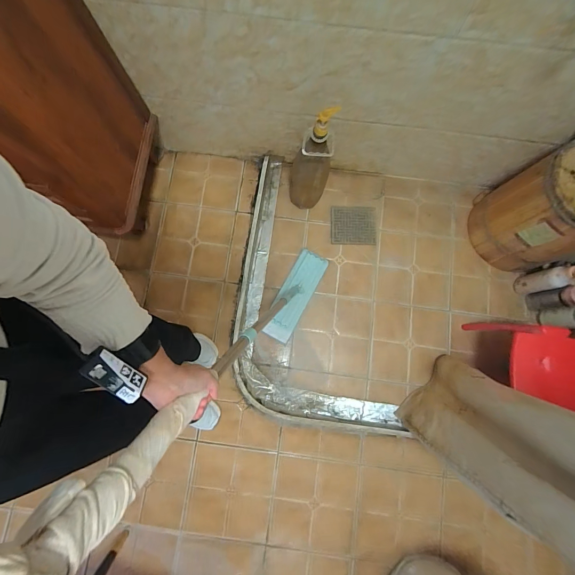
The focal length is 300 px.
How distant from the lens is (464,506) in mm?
1033

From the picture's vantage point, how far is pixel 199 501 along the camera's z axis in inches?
42.21

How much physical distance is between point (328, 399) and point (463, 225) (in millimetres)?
900

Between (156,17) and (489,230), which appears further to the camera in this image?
(489,230)

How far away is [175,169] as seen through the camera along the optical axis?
1.287 metres

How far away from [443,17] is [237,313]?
3.422 feet

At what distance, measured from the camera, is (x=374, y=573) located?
3.424ft

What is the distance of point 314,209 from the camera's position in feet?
4.201

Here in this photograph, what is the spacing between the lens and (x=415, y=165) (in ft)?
3.924

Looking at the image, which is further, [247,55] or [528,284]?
[528,284]

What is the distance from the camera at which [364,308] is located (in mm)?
1189

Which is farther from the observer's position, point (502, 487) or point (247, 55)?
point (247, 55)

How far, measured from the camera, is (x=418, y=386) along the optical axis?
3.716 feet

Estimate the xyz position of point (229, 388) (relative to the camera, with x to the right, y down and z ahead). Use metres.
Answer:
(-0.220, 0.381, 1.137)

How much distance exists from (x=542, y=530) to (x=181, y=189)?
4.767 ft

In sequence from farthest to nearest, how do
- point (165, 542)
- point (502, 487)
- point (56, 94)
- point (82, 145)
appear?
point (165, 542), point (82, 145), point (56, 94), point (502, 487)

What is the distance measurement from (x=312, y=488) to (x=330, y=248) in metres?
0.899

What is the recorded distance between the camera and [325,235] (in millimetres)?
1258

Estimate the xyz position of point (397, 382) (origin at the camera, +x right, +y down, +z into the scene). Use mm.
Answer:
(414, 358, 1141)

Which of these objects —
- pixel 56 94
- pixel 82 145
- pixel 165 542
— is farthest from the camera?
pixel 165 542

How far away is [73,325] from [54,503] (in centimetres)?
16.3

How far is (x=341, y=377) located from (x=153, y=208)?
1037 millimetres

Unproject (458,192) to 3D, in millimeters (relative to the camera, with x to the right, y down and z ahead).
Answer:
(741, -411, 1304)
